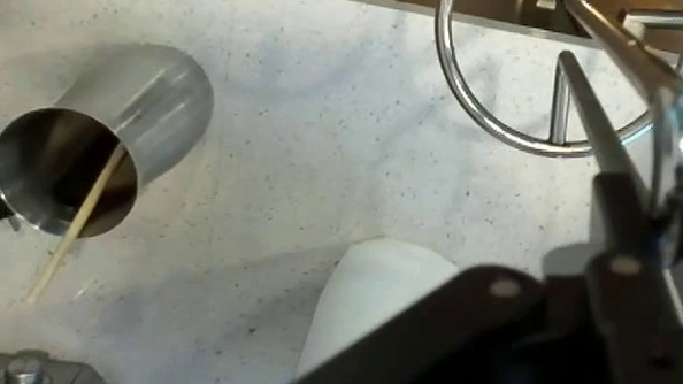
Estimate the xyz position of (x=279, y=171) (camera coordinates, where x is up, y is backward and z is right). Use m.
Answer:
(0.016, -0.684, -0.046)

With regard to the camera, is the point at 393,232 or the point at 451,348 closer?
the point at 451,348

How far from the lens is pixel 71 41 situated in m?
0.663

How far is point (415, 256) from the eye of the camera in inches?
26.57

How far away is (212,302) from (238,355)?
0.055m

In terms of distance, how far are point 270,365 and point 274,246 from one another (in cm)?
11.4

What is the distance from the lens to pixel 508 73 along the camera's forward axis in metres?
0.627

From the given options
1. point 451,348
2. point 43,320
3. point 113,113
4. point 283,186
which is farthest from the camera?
point 43,320

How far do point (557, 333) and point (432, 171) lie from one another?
21.77 inches

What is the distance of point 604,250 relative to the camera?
0.137m

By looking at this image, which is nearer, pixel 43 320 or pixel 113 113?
pixel 113 113

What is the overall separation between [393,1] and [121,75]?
0.203 metres

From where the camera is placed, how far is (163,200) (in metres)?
0.707

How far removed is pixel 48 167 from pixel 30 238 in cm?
18.8

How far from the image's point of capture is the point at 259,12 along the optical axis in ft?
2.081

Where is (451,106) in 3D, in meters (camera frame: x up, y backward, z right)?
(0.066, -0.645, 0.084)

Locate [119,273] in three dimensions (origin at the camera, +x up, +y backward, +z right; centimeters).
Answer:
(-6.5, -73.9, -17.7)

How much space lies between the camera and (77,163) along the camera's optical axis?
1.922 ft

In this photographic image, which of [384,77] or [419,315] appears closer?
[419,315]

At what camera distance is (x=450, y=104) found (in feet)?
2.112

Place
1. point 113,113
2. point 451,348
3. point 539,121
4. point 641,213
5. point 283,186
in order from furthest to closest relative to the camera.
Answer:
1. point 283,186
2. point 539,121
3. point 113,113
4. point 641,213
5. point 451,348

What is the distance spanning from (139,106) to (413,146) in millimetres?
211

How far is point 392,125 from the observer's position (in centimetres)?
65.7
